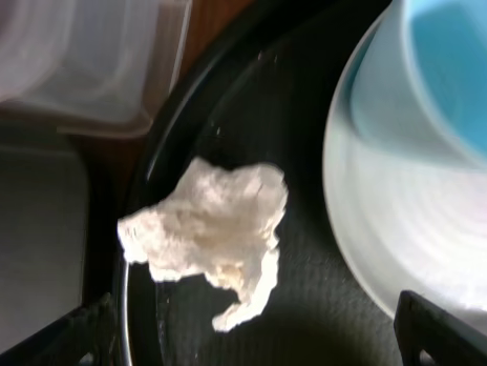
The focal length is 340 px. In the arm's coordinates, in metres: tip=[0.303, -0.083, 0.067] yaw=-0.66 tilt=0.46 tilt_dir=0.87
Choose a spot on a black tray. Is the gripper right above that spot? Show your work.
Black tray: pixel (242, 115)
Going straight down, the gripper lands at: (254, 279)
Error right in the image ≈ -0.006 m
Error up in the image ≈ 0.071 m
Image right, in the arm's axes = (cos(yaw), sin(yaw)) = (cos(-0.66), sin(-0.66)) = (0.790, -0.613)
Image up, in the arm's axes = (-sin(yaw), cos(yaw)) = (0.613, 0.790)
Move = error right * image right + error up * image up = -0.006 * (0.790, -0.613) + 0.071 * (0.613, 0.790) = (0.039, 0.060) m
Goal = tip + move = (0.303, -0.083) + (0.039, 0.060) = (0.342, -0.023) m
Length of the move = sqrt(0.039^2 + 0.060^2) = 0.072 m
Lined up (within 0.02 m)? 0.072 >= 0.02, so no
